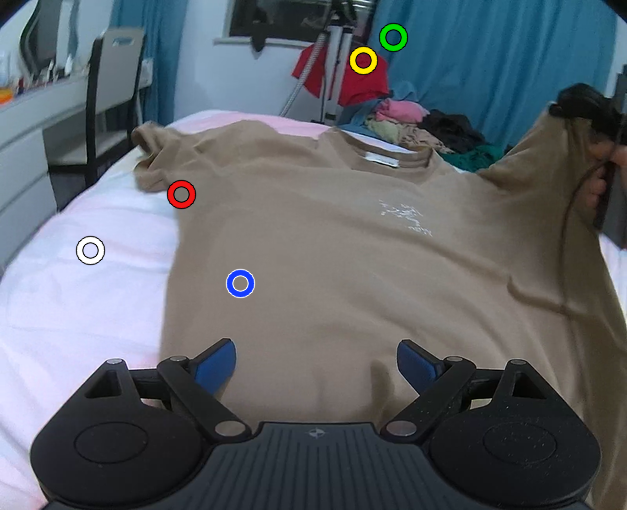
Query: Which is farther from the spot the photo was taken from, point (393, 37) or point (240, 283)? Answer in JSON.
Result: {"result": "point (393, 37)"}
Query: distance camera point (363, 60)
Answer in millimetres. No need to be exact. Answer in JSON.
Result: {"result_mm": 942}
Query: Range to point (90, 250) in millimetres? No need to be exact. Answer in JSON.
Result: {"result_mm": 209}
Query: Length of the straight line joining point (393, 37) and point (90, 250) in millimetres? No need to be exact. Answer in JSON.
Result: {"result_mm": 1510}
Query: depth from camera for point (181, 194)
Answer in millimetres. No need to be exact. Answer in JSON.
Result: {"result_mm": 264}
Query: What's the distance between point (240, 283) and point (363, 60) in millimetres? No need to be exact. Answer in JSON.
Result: {"result_mm": 1165}
